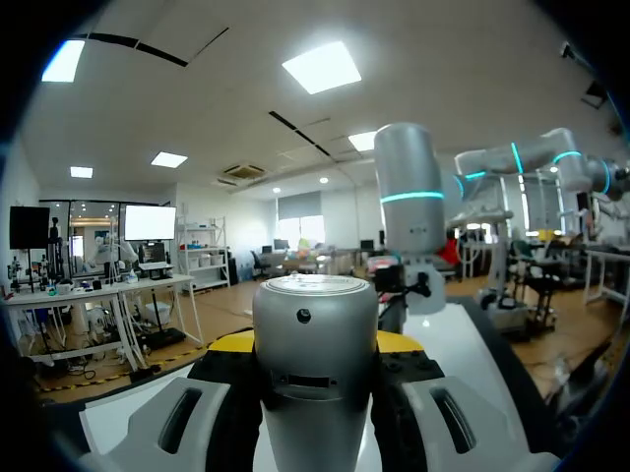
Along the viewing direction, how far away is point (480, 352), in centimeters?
29.6 centimeters.

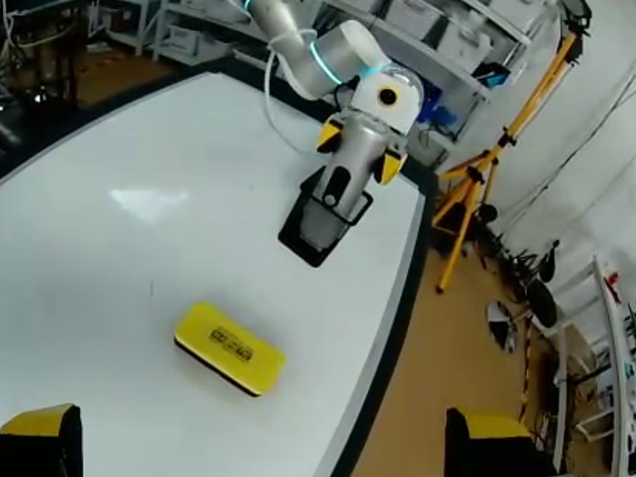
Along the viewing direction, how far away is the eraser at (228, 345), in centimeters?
29.0 centimeters.

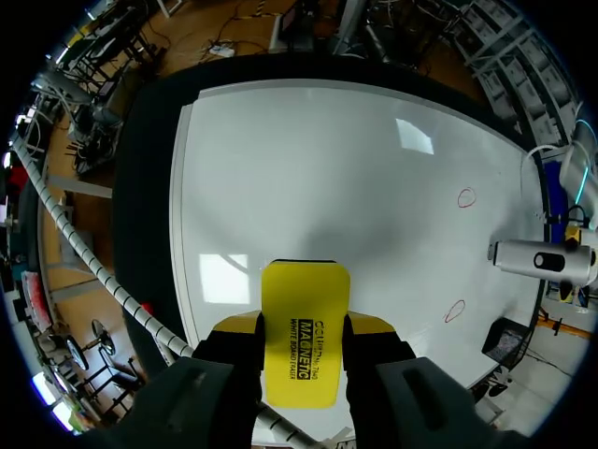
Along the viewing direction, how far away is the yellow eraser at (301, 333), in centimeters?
9.6 centimeters.

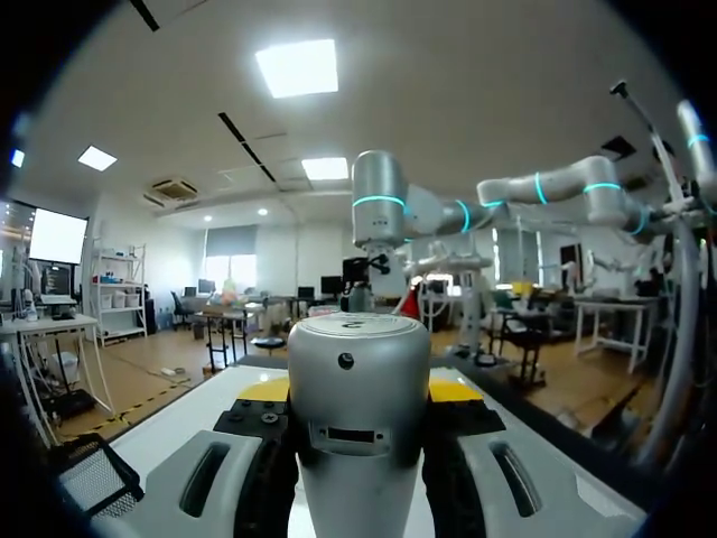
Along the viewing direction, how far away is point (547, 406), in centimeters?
128.8 centimeters.

